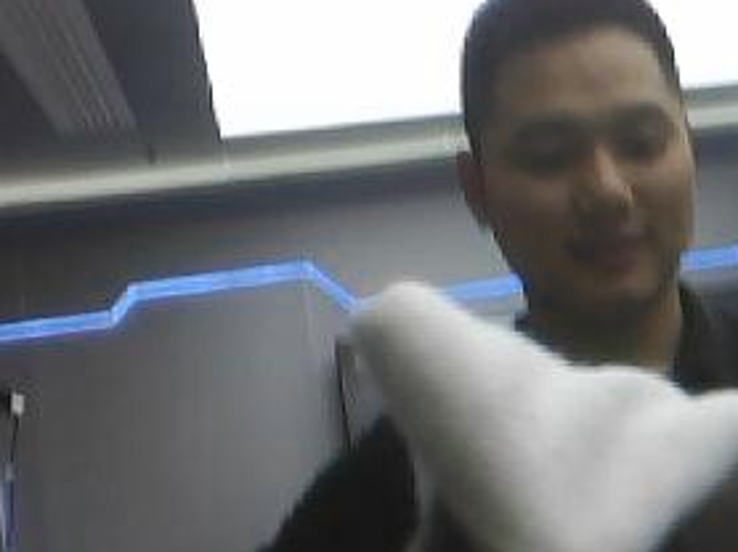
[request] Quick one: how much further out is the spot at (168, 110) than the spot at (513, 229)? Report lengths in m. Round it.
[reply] Something like 3.6 m.
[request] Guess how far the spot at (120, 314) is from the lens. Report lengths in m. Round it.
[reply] About 5.3 m from the camera.
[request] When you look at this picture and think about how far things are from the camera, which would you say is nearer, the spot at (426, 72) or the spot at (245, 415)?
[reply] The nearer one is the spot at (426, 72).
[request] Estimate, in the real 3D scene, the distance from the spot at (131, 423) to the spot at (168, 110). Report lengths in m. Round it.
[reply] About 1.3 m apart.
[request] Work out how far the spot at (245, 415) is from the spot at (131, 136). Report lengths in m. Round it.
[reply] Looks like 1.2 m.
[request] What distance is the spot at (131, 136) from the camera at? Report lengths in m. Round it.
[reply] Looks like 4.9 m.
